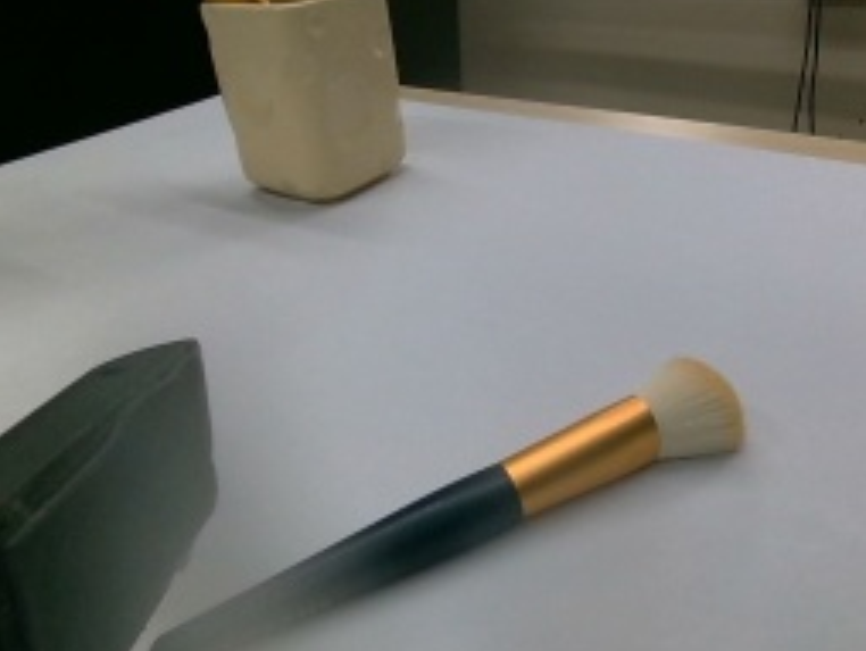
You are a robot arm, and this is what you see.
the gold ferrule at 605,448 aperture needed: 1.8 centimetres
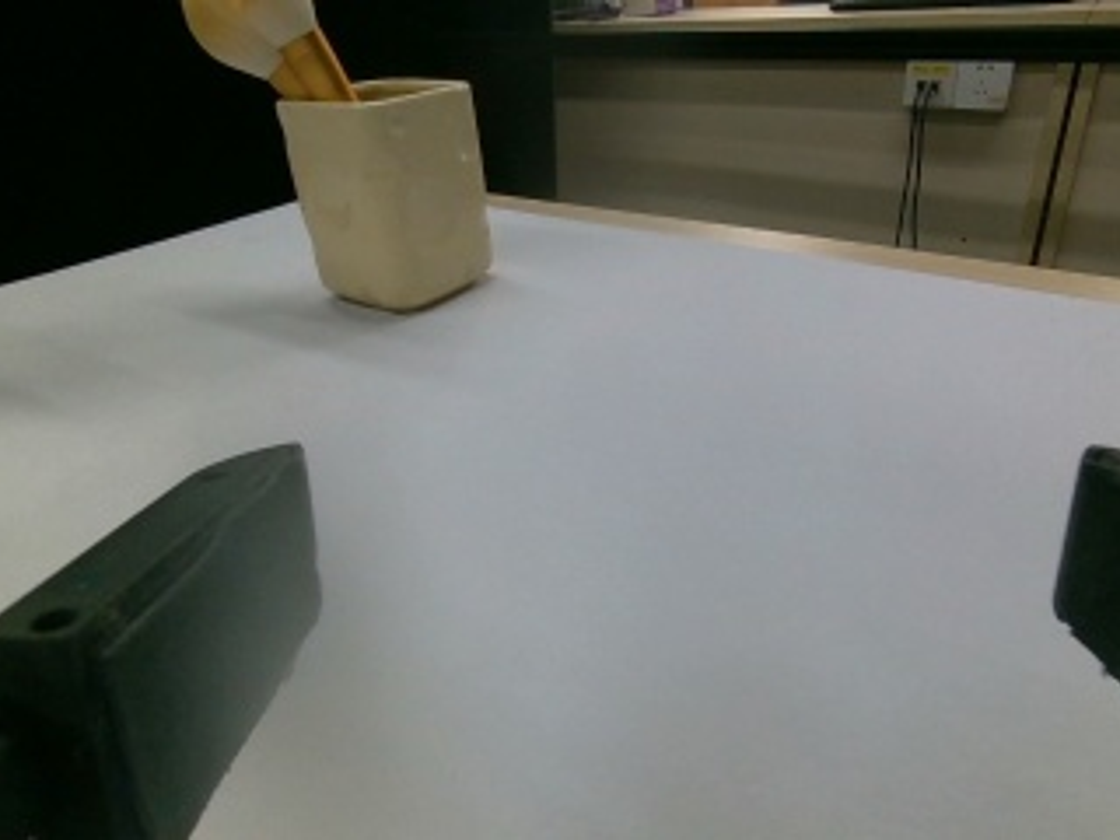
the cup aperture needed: 9.9 centimetres
